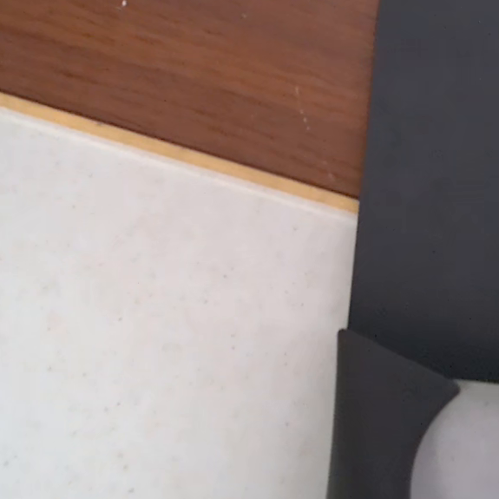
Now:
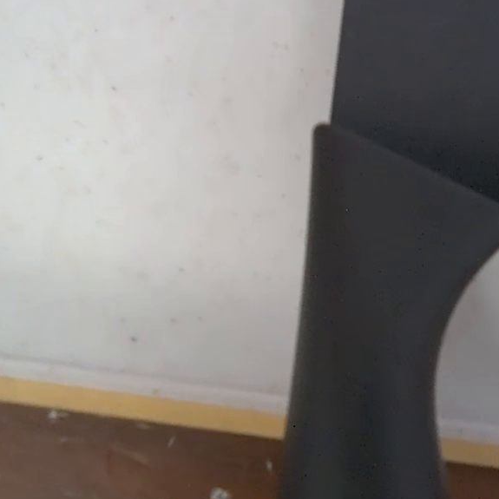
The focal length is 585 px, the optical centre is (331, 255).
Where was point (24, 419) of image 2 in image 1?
out of view
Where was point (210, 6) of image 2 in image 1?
out of view
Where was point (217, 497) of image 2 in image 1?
out of view
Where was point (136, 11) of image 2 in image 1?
out of view
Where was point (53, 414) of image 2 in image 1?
out of view
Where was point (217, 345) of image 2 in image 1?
out of view
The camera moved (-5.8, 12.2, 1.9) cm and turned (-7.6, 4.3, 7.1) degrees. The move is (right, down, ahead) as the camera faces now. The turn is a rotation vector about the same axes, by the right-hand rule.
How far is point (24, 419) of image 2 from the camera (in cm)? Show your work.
Same point in image 1: out of view, so can't triangulate
Depth: about 12.4 cm
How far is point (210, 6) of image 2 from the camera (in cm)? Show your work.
Same point in image 1: out of view, so can't triangulate
Depth: about 14.5 cm
